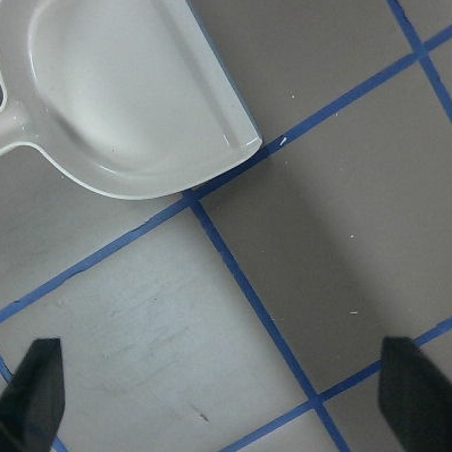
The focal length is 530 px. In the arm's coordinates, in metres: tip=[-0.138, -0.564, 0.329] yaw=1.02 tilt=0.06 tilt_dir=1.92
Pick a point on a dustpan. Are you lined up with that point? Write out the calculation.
Dustpan: pixel (118, 90)
Spot straight below the gripper: (192, 198)
Error right in the image ≈ -0.063 m
Error up in the image ≈ 0.097 m
Image right, in the arm's axes = (cos(yaw), sin(yaw)) = (cos(1.02), sin(1.02)) = (0.523, 0.852)
Image up, in the arm's axes = (-sin(yaw), cos(yaw)) = (-0.852, 0.523)
Move = error right × image right + error up × image up = -0.063 × (0.523, 0.852) + 0.097 × (-0.852, 0.523) = (-0.116, -0.003) m
Target = tip + move = (-0.138, -0.564) + (-0.116, -0.003) = (-0.254, -0.567) m
Length of the move = √((-0.116)² + (-0.003)²) = 0.116 m
Lined up (within 0.02 m)? 0.116 ≥ 0.02, so no
